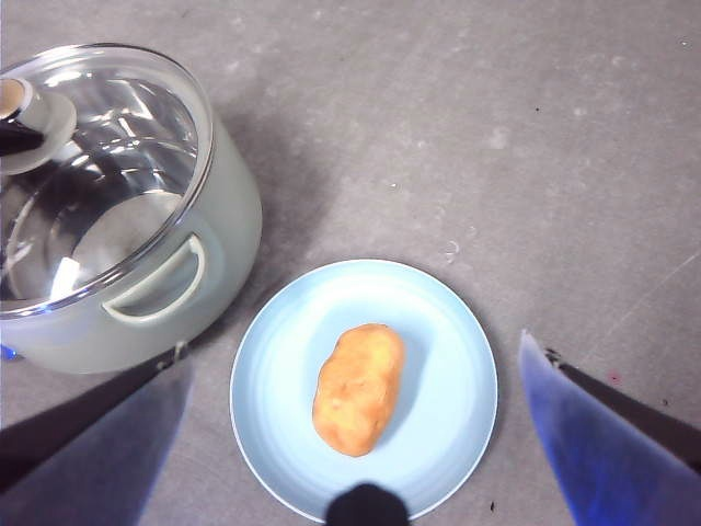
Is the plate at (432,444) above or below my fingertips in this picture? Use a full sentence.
The plate at (432,444) appears below the fingertips in the picture.

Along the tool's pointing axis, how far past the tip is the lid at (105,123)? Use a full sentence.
Looking down the gripper's axis, the fingertips are behind the lid at (105,123) by 33.7cm.

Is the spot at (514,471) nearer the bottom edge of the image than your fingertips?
Yes.

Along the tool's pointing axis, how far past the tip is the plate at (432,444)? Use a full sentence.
Looking down the gripper's axis, the fingertips are behind the plate at (432,444) by 17.5cm.

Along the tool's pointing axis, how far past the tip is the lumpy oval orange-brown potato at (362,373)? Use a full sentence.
Looking down the gripper's axis, the fingertips are behind the lumpy oval orange-brown potato at (362,373) by 17.2cm.

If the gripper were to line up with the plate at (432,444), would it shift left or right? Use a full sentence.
To grasp the plate at (432,444), the jaws have to slide right.

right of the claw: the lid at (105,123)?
no

